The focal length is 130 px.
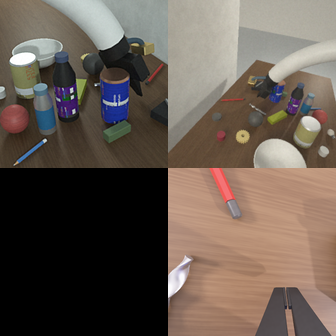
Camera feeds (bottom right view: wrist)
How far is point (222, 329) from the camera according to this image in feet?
0.364

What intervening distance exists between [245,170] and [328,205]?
0.082 meters

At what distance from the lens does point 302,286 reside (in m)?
0.113

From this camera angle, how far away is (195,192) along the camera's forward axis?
0.353 feet

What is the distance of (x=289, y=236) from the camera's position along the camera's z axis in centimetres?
11.2

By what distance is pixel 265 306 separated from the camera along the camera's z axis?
0.112 meters

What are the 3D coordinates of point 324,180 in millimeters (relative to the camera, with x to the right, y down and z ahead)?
(68, -68, 112)

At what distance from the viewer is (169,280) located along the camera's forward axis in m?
0.101

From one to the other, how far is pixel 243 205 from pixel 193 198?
3.7cm

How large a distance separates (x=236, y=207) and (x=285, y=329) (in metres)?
0.088

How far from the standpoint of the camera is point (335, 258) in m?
0.115

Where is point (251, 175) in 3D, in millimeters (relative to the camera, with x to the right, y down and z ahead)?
(0, -64, 109)

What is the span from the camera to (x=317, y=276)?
0.374 ft

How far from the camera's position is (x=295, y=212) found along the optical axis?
0.112 meters

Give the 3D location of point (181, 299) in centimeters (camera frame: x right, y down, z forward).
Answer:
(-5.2, 3.6, 10.9)

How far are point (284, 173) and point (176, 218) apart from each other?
95 millimetres
